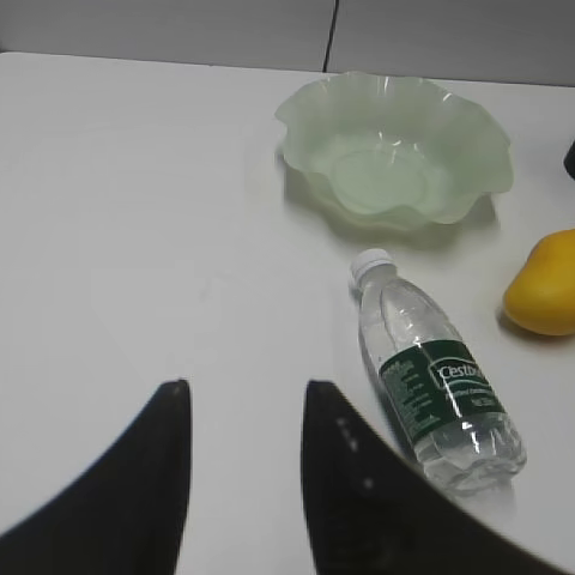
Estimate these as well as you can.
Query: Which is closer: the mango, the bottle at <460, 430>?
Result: The bottle is closest.
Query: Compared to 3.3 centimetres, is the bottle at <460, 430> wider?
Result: Yep
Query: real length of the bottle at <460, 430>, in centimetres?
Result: Estimated 17.8 centimetres.
